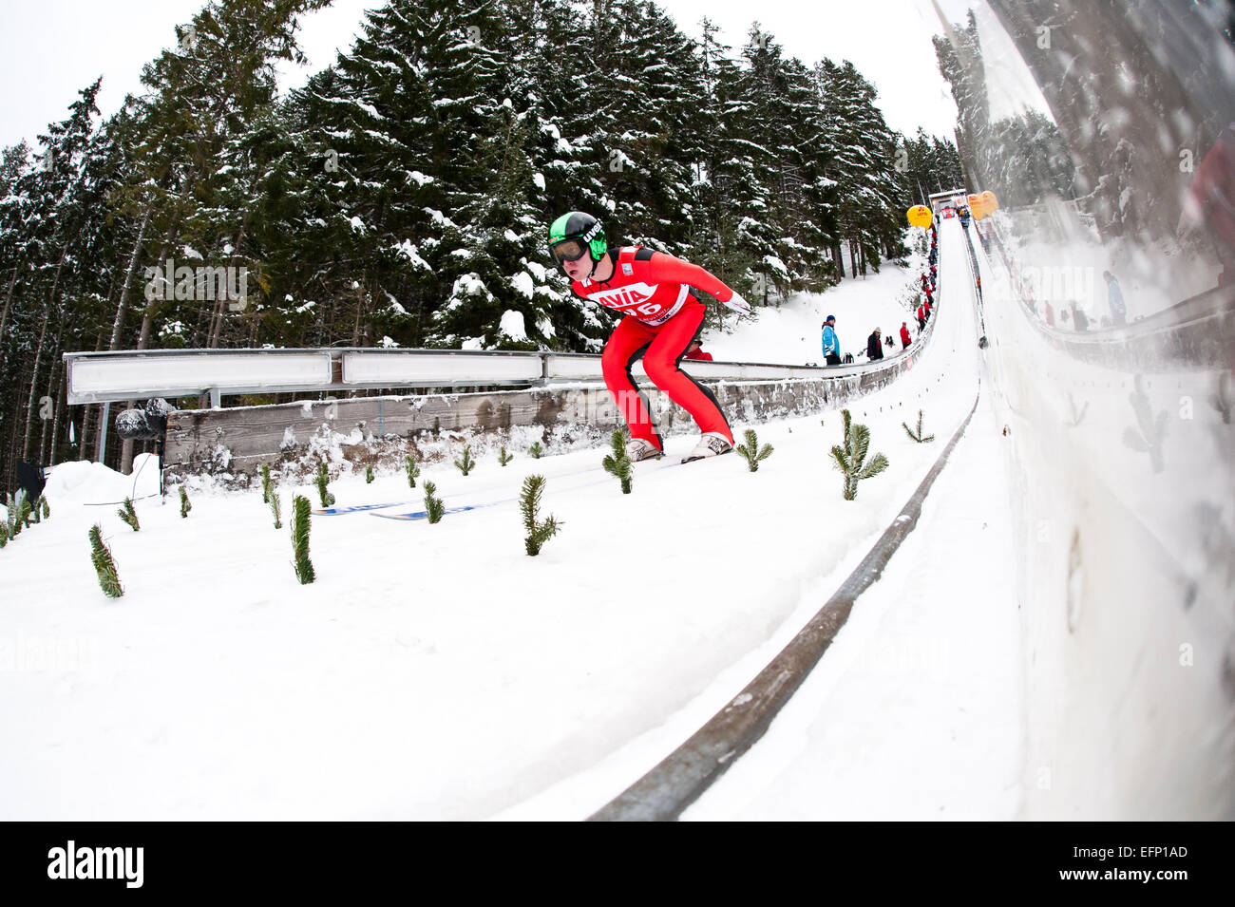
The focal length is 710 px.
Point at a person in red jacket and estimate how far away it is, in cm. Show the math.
Location: (645, 327)
Edge pixels: (580, 211), (707, 456)
Size in the image = sqrt((707 - 580)^2 + (456 - 211)^2) = 276 px
Physical size ≈ 144.1 cm
Depth = focal length * physical size / size in the image = 710 * 144.1 / 276 = 370.7 cm
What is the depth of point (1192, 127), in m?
0.97
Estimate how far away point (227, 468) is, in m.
3.25
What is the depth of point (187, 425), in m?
3.17
